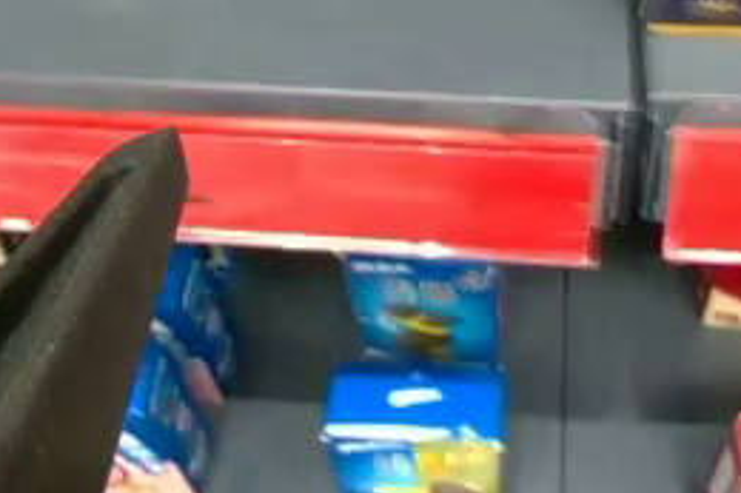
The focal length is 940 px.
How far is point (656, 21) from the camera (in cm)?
25.1
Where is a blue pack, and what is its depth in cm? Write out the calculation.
Location: (414, 423)
Opposite edges: (323, 438), (502, 445)
Apparent size = √((502 − 323)² + (445 − 438)²) = 179 px
True size ≈ 8.9 cm
Distance from the camera = focal length × true size / apparent size = 940 × 8.9 / 179 = 46.7 cm
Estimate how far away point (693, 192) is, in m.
0.238
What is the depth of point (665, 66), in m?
0.243
